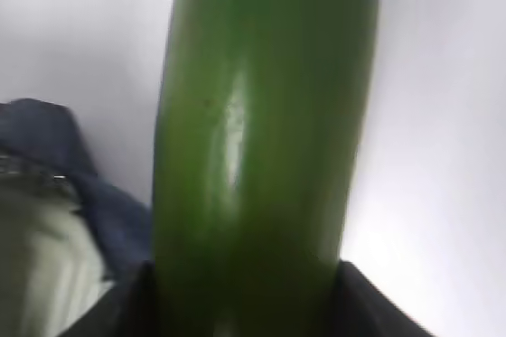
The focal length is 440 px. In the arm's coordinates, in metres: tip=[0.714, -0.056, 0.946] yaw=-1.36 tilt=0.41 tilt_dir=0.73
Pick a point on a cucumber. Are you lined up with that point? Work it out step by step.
Cucumber: pixel (256, 207)
Spot straight below the gripper: (240, 293)
Offset right in the image ≈ 0.009 m
Offset up in the image ≈ 0.026 m
Image right, in the arm's axes = (cos(yaw), sin(yaw)) = (cos(-1.36), sin(-1.36)) = (0.209, -0.978)
Image up, in the arm's axes = (-sin(yaw), cos(yaw)) = (0.978, 0.209)
Move = offset right * image right + offset up * image up = 0.009 * (0.209, -0.978) + 0.026 * (0.978, 0.209) = (0.027, -0.003) m
Target = tip + move = (0.714, -0.056) + (0.027, -0.003) = (0.741, -0.059) m
Length of the move = sqrt(0.027^2 + (-0.003)^2) = 0.027 m
Lined up (within 0.02 m)? 0.027 >= 0.02, so no
